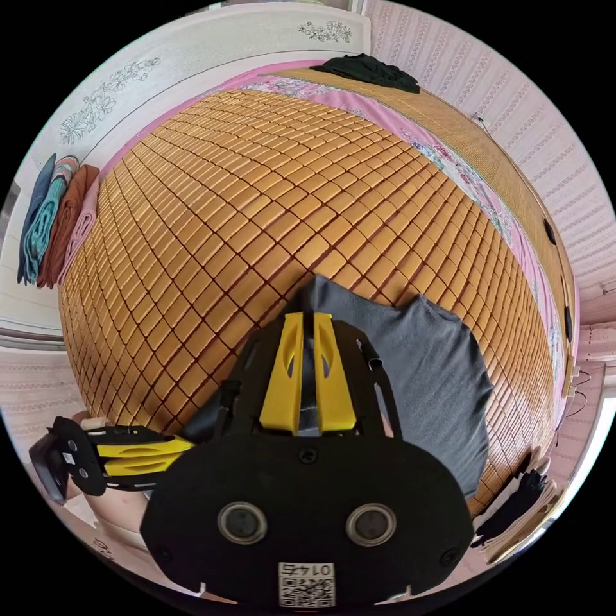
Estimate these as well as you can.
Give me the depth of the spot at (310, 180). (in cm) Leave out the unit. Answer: 20.3
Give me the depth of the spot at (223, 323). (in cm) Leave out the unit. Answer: 17.9
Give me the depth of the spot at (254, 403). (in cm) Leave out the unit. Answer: 6.4
